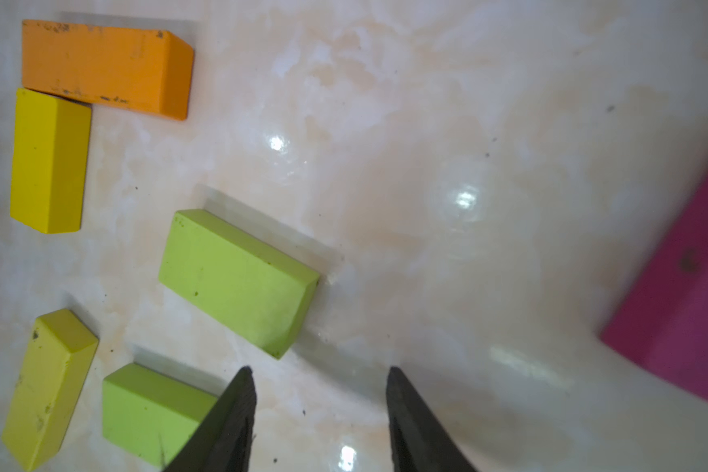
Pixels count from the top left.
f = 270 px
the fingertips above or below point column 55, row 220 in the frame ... Below.
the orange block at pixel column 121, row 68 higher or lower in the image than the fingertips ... Higher.
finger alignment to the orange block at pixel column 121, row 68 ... Left 0.082 m and up 0.095 m.
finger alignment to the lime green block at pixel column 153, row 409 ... Left 0.074 m and down 0.026 m.
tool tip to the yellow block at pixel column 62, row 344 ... 0.138 m.
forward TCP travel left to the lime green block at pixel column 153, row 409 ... 0.009 m.
